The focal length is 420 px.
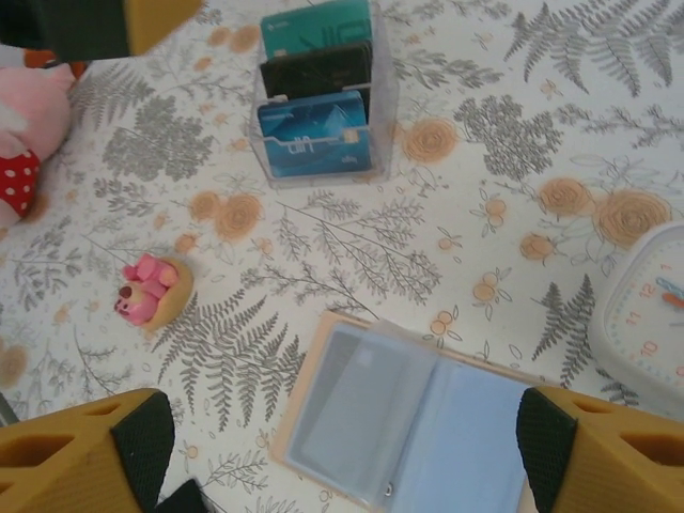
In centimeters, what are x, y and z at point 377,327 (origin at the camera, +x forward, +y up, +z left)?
(28.5, -4.9, -2.3)

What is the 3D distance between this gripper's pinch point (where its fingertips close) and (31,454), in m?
0.058

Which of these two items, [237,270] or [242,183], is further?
[242,183]

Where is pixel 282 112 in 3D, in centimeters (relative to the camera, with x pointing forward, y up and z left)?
(32.7, 11.1, 4.7)

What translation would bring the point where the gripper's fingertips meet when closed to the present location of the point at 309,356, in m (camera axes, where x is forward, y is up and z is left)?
(0.199, -0.036, 0.024)

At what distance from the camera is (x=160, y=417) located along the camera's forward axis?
8.9 centimetres

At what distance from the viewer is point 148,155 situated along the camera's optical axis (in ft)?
1.455

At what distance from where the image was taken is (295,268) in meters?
0.328

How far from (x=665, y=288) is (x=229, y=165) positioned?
34.2 centimetres

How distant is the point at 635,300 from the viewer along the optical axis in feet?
0.705

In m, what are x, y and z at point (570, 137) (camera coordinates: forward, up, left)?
(0.289, 0.082, -0.157)

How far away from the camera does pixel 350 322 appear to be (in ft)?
0.963

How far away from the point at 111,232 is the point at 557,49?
429mm

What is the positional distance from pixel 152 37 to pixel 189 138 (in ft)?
0.847

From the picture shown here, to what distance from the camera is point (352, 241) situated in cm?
31.9

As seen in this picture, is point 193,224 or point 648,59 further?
point 193,224

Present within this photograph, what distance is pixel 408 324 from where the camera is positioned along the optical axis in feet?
0.924

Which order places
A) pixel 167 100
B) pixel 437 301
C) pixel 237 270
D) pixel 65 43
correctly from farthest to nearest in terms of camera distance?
pixel 167 100 > pixel 237 270 > pixel 437 301 > pixel 65 43

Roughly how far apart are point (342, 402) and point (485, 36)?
0.308 m

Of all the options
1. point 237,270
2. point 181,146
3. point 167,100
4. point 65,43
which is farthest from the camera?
point 167,100

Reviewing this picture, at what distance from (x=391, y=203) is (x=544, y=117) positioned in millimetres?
125

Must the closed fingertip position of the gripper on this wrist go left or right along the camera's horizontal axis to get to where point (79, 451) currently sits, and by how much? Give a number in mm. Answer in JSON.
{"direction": "left", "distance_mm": 42}

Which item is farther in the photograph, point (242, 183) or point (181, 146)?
point (181, 146)

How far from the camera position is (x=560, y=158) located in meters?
0.286

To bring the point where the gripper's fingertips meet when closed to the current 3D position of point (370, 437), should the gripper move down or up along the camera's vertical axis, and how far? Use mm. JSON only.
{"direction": "down", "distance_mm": 77}

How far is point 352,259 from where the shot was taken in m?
0.314

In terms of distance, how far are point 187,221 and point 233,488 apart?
0.227 metres
